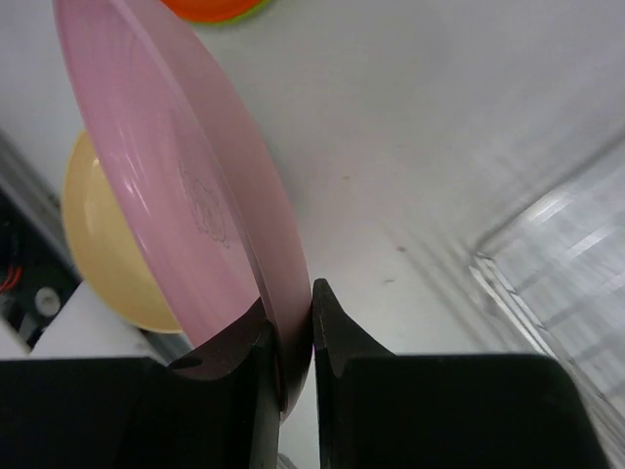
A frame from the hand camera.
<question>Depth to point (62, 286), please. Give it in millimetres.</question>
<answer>~390mm</answer>
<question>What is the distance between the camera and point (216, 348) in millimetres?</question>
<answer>~83mm</answer>
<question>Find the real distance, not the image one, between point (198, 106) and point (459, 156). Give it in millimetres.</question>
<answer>~228mm</answer>
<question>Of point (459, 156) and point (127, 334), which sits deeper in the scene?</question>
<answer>point (127, 334)</answer>
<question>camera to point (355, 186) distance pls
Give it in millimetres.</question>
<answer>~301mm</answer>
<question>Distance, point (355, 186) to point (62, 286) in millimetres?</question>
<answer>~316mm</answer>
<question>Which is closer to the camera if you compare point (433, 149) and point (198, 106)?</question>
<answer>point (198, 106)</answer>
